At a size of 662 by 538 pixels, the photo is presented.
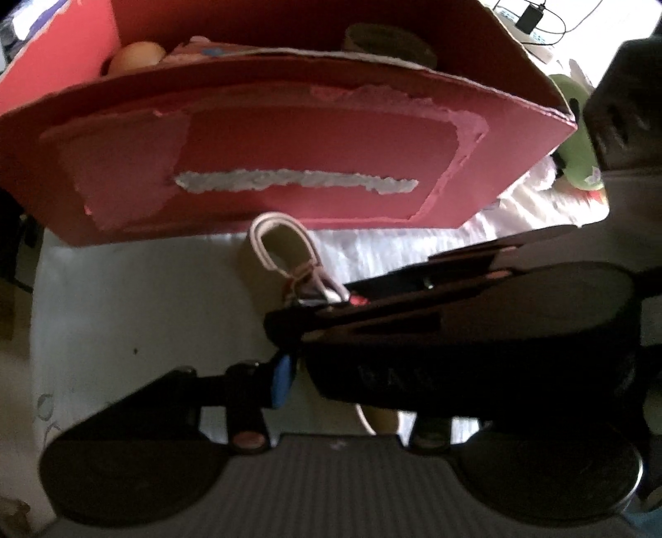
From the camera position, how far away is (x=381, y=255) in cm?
21.2

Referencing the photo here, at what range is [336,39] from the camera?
0.206m

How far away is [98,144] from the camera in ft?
0.286

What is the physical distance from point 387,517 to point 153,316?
7.39 inches

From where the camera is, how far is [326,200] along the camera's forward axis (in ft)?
0.566

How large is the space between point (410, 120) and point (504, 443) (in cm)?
11.9

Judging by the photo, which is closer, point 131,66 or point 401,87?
point 401,87

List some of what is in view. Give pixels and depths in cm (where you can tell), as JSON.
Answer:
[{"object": "green plush", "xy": [579, 152], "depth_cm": 22.5}, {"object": "box", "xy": [289, 165], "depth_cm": 13.6}, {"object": "shoe", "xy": [286, 248]}]

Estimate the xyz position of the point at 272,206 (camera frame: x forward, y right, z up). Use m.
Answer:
(0.171, -0.037, 0.042)

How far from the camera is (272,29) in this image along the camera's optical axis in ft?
0.612

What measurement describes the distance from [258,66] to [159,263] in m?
0.151

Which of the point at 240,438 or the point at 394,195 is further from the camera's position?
the point at 394,195

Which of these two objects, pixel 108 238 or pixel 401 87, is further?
pixel 108 238

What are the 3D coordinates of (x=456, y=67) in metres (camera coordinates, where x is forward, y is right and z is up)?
(0.191, 0.096, 0.172)

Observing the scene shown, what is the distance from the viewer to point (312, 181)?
0.151m

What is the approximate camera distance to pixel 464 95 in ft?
0.324

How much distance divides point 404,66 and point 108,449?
14.0cm

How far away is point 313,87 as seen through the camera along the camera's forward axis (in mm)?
92
